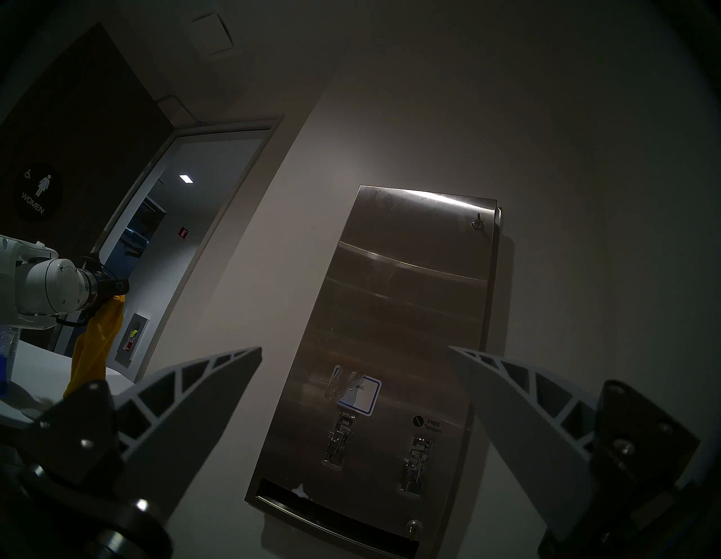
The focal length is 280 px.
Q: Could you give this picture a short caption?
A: Robot gripper facing a restroom wall dispenser
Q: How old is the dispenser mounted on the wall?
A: Can't tell from the photo.
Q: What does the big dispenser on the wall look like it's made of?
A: Brushed metal, likely stainless steel.
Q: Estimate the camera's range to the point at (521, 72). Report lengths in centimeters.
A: 79.1
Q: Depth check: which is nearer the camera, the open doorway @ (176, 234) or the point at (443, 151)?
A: point at (443, 151)
